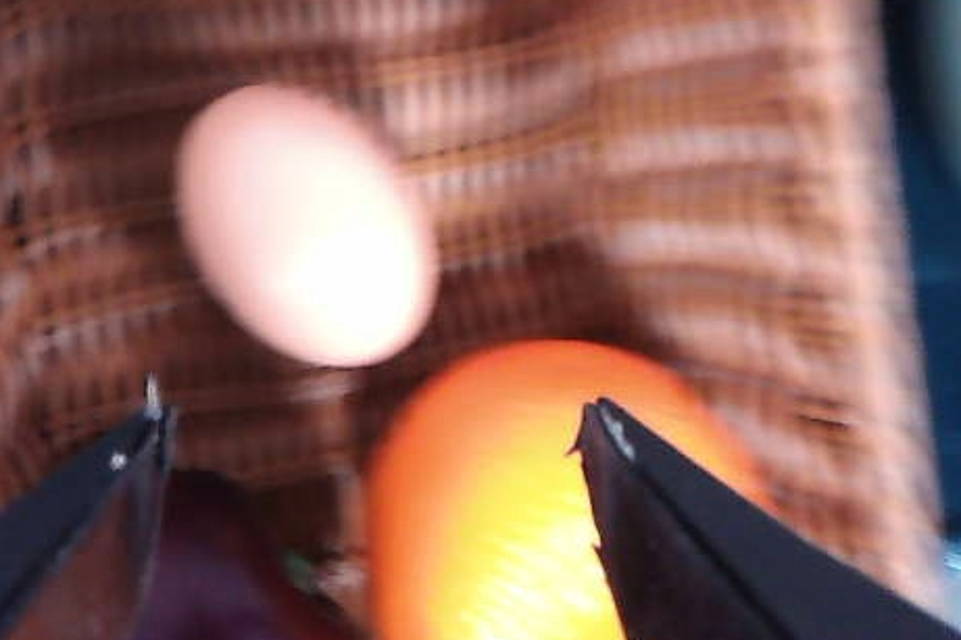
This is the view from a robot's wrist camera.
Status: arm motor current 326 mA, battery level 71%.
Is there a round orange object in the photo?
Yes, there is a round orange object near the bottom.

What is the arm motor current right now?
The arm motor current is 326 mA.

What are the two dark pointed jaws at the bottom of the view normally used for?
Gripping and picking up objects.

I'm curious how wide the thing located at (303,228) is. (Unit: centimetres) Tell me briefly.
Probably around 4.4 cm.

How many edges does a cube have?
A cube has 12 edges.

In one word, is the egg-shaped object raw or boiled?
Unknown; the photo can't show that.

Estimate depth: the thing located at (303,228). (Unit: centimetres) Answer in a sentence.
The depth is 17.1 cm.

